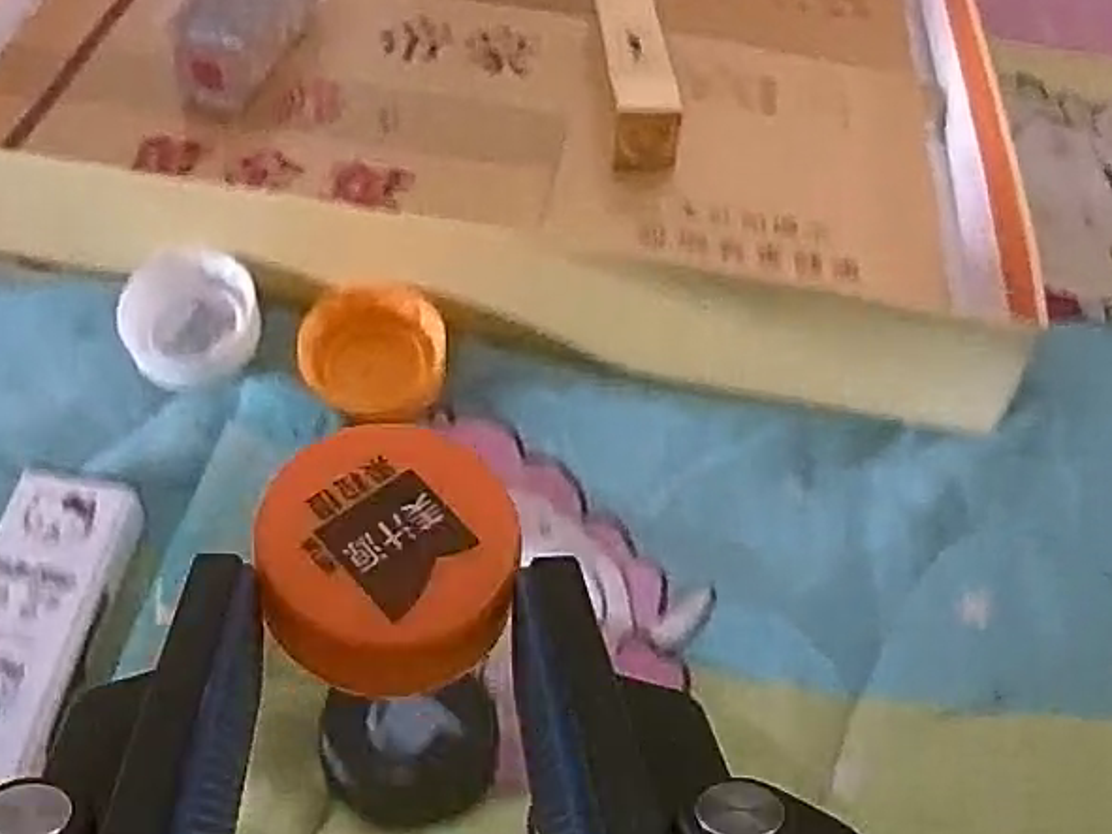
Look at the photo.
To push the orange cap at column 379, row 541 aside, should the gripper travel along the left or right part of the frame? Left
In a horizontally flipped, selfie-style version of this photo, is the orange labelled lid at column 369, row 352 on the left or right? Right
